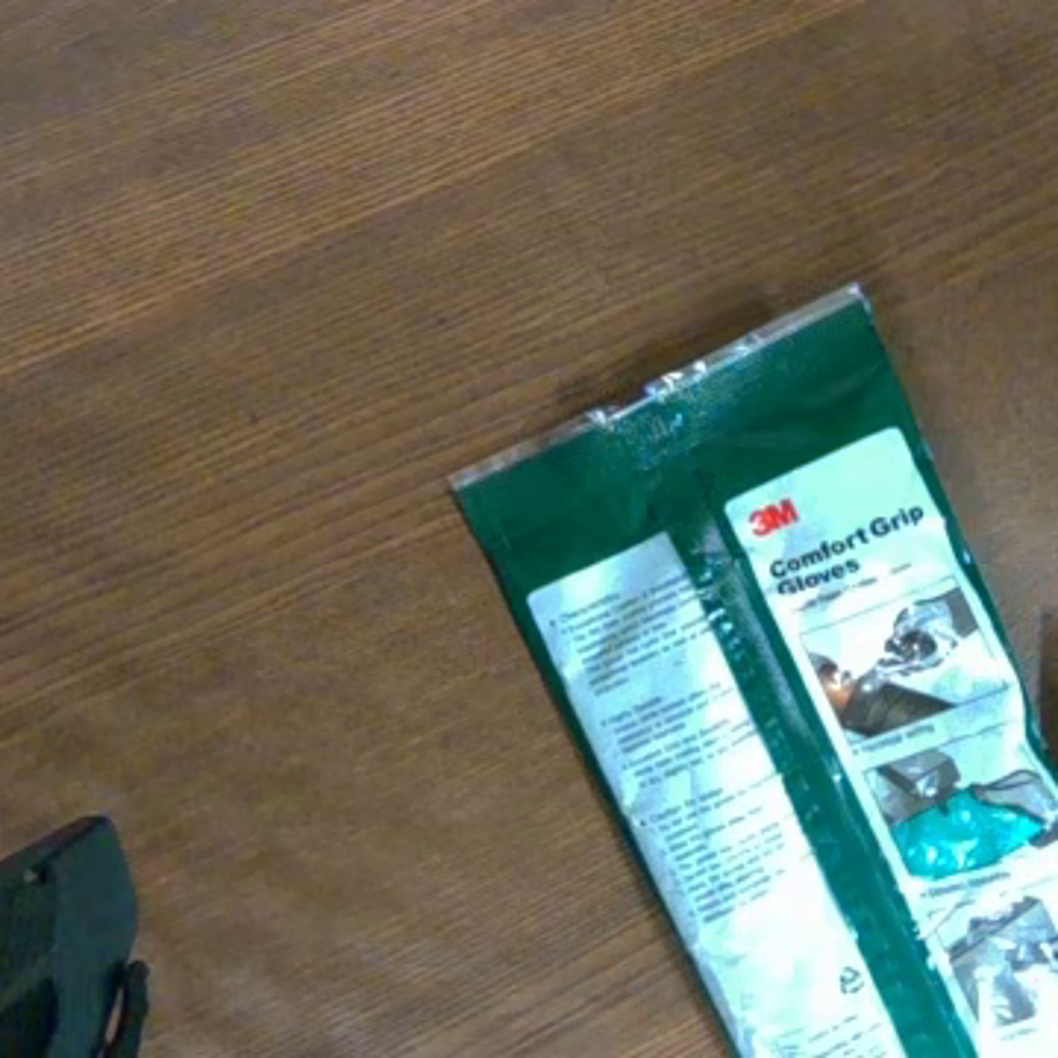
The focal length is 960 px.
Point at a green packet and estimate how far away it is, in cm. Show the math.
Location: (753, 606)
Endpoints: (628, 835), (1007, 653)
Size in pixels = sqrt((1007 - 628)^2 + (835 - 653)^2) = 420 px
Actual size: about 13.2 cm
Depth = focal length * actual size / size in pixels = 960 * 13.2 / 420 = 30.2 cm
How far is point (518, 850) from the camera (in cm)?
31.1
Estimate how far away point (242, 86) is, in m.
0.31
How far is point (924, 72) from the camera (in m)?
0.33
